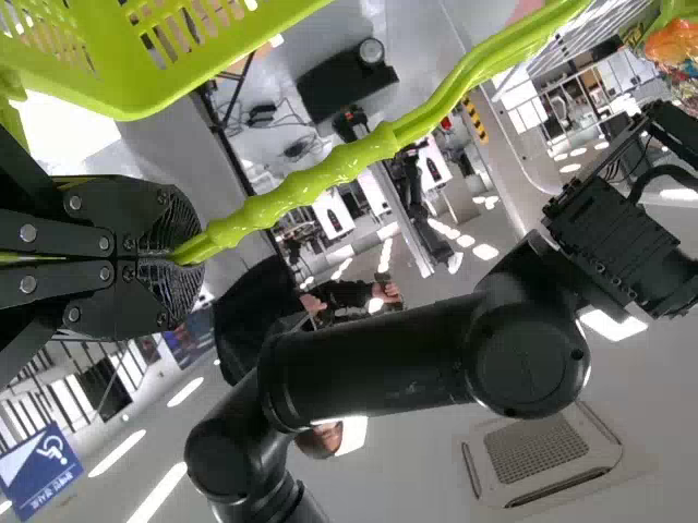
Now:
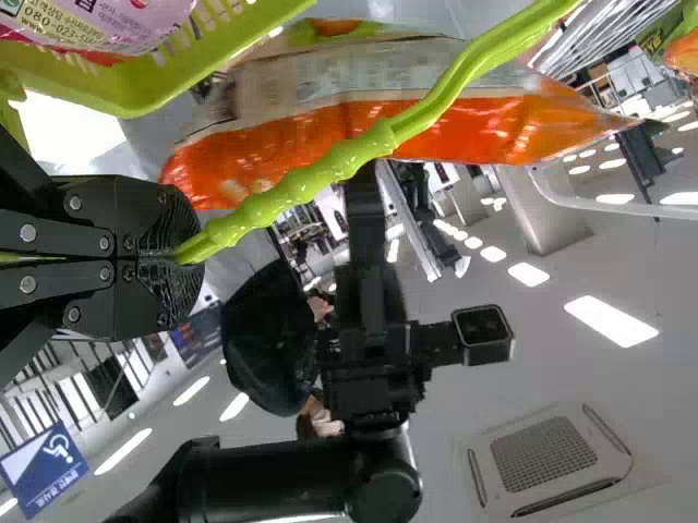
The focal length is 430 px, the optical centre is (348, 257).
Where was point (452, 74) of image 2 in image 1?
moved
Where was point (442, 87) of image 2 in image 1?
moved
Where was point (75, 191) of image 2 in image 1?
on the gripper
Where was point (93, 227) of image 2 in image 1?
on the gripper
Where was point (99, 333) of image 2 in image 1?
on the gripper
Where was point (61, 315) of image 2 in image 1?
on the gripper
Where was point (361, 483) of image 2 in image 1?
moved
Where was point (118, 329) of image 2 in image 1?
on the gripper
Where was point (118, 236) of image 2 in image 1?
on the gripper
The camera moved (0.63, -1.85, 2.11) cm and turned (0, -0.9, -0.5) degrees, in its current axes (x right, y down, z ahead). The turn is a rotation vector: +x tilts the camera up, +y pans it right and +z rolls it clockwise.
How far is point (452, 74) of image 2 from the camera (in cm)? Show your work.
In image 1: it moved, so can't triangulate
Depth ~ 16.5 cm
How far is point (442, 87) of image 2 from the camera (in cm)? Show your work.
In image 1: it moved, so can't triangulate
Depth ~ 16.6 cm
